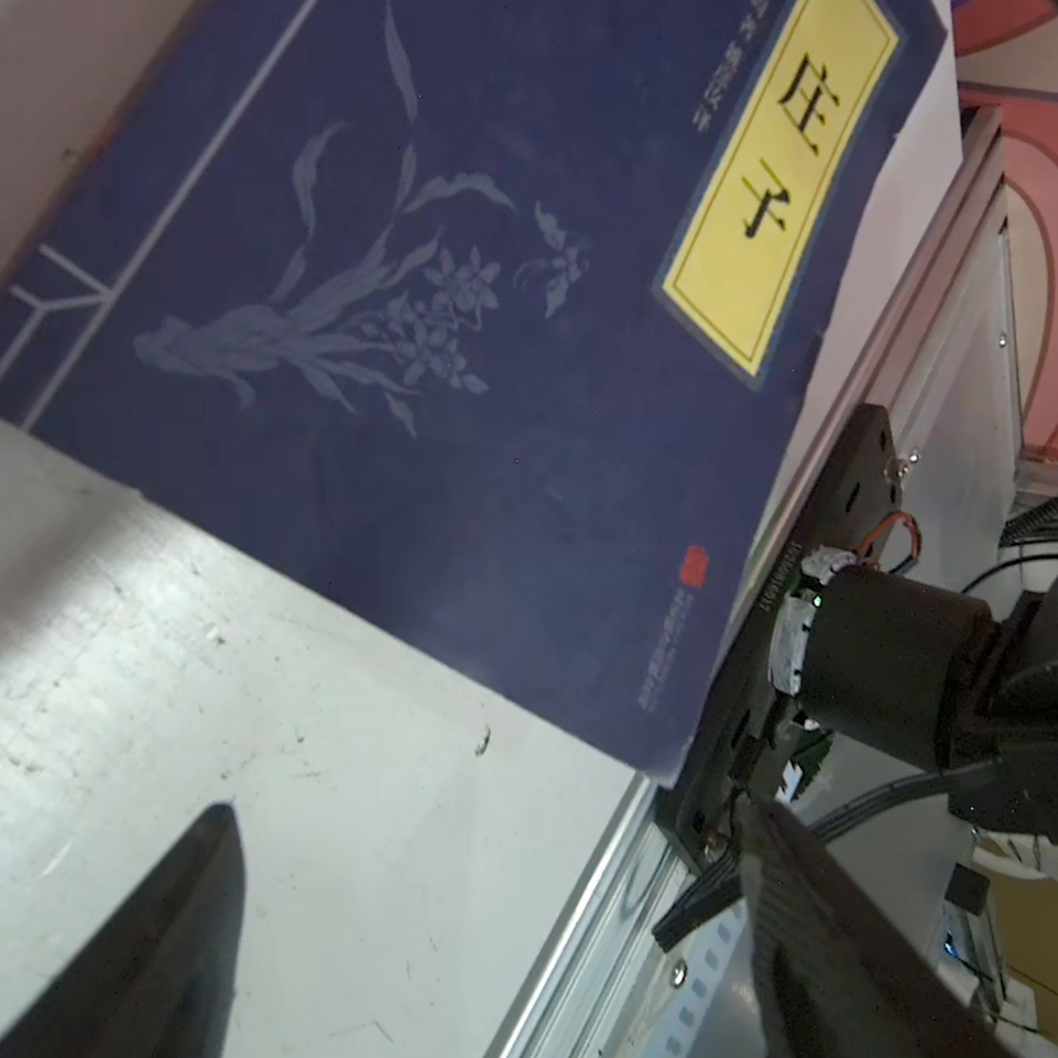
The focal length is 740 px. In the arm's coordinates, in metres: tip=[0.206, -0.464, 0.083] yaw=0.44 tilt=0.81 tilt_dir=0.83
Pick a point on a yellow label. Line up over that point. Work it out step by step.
Yellow label: pixel (759, 210)
Going straight down, the gripper lands at: (244, 661)
Error right in the picture ≈ 0.112 m
Error up in the picture ≈ 0.083 m
Picture right, in the arm's axes = (cos(yaw), sin(yaw)) = (cos(0.44), sin(0.44)) = (0.905, 0.426)
Picture up, in the arm's axes = (-sin(yaw), cos(yaw)) = (-0.426, 0.905)
Move = error right × picture right + error up × picture up = 0.112 × (0.905, 0.426) + 0.083 × (-0.426, 0.905) = (0.066, 0.123) m
Target = tip + move = (0.206, -0.464) + (0.066, 0.123) = (0.272, -0.341) m
Distance to move = √(0.066² + 0.123²) = 0.140 m
Lined up before moving (within 0.02 m)? 0.140 ≥ 0.02, so no
